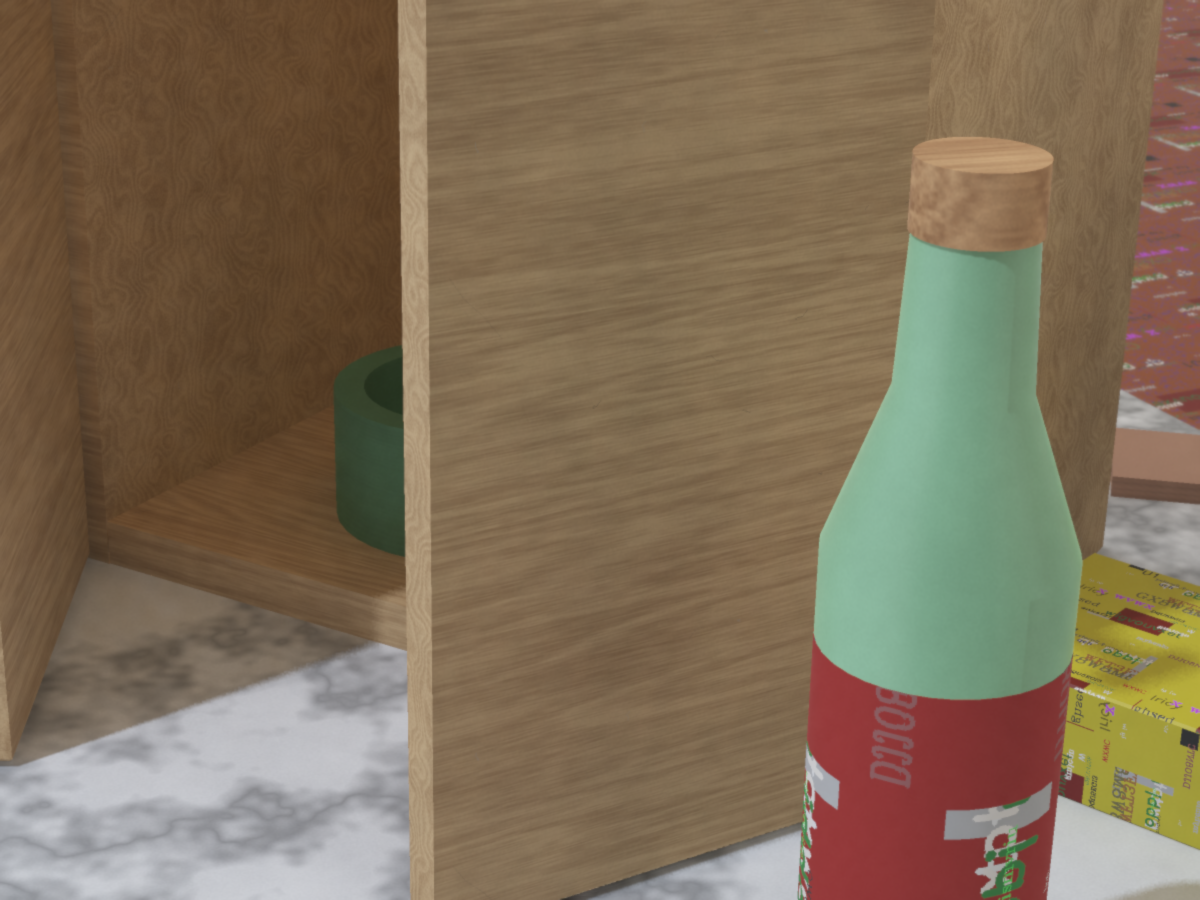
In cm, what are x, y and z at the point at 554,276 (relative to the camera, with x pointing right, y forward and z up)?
(-1.1, 57.3, 4.2)

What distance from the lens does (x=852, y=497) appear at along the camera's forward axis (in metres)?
0.526

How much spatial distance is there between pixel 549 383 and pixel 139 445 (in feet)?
0.996

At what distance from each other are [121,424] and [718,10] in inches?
13.50

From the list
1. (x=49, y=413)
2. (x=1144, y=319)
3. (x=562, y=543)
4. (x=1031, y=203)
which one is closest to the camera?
(x=1031, y=203)

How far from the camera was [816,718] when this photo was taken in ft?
1.792

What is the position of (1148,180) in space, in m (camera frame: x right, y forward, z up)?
(1.140, 4.866, 0.560)

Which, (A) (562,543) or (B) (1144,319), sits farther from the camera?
(B) (1144,319)

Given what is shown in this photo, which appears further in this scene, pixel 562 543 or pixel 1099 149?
pixel 1099 149

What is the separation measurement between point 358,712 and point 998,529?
0.294m

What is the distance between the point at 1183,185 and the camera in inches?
190.37

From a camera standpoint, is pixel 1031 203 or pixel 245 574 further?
pixel 245 574

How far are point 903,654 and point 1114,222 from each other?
32.6cm

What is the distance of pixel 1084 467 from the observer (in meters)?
0.830

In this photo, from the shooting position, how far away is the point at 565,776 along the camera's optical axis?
629 mm

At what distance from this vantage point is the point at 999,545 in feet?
1.674

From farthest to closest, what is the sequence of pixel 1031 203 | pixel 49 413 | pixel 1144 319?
1. pixel 1144 319
2. pixel 49 413
3. pixel 1031 203

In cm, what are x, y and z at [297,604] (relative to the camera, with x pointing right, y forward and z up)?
(-10.4, 80.3, -5.3)

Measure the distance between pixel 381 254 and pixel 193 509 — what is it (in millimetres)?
158

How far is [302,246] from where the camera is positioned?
90.6cm

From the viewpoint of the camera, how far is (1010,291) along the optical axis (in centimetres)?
50.0

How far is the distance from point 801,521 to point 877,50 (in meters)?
0.130

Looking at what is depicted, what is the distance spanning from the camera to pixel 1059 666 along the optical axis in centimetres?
52.9
